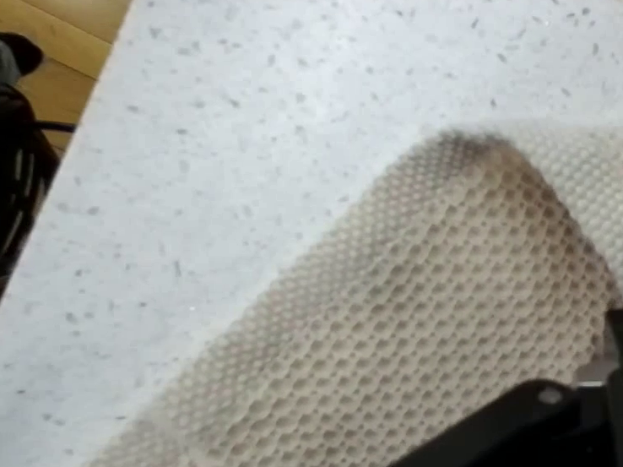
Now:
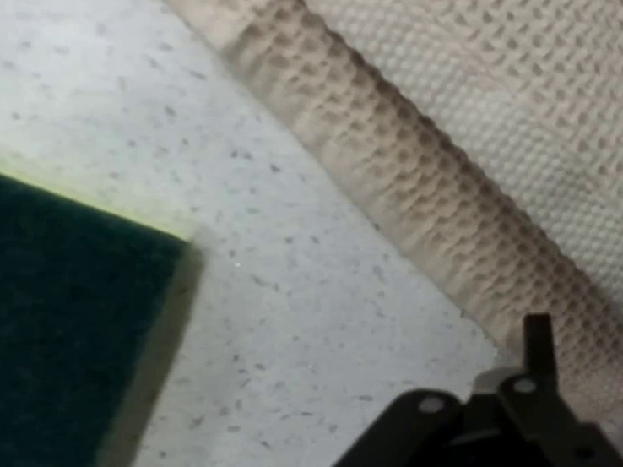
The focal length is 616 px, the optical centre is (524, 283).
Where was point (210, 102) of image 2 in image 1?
out of view
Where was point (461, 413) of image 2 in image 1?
on the gripper
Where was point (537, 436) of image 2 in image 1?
on the gripper
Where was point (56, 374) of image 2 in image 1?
out of view
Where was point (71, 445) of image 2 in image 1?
out of view
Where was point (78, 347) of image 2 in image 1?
out of view
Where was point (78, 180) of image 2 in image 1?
out of view
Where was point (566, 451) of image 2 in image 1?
on the gripper
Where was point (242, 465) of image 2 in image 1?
out of view
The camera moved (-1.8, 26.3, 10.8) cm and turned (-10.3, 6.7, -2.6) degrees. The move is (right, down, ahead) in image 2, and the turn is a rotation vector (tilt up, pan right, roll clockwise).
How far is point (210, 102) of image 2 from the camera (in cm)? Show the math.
Match in image 1: out of view, so can't triangulate
Depth by eye ≈ 14.8 cm
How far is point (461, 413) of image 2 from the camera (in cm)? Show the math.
Match in image 1: it moves with the camera, so can't triangulate
Depth by eye ≈ 11.8 cm
